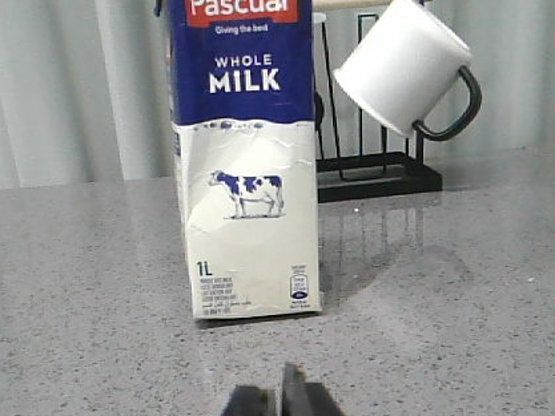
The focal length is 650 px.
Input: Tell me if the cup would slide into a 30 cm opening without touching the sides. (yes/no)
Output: yes
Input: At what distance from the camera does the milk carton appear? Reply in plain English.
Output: Roughly 32.4 cm from the viewpoint.
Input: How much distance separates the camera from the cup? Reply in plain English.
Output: The camera is 53.8 cm from the cup.
